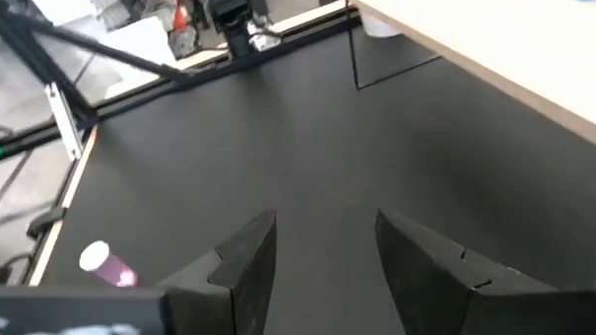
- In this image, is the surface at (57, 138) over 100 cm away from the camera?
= nope
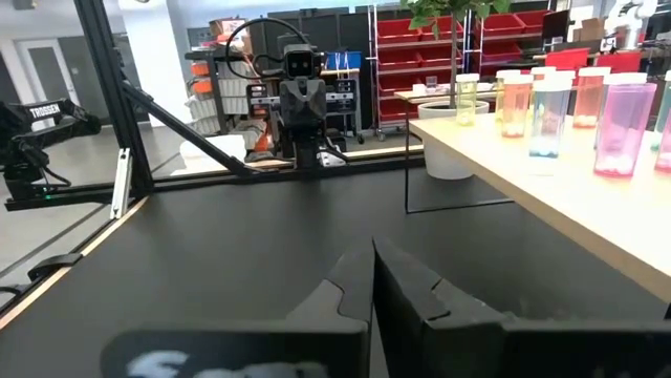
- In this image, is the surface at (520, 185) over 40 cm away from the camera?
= nope
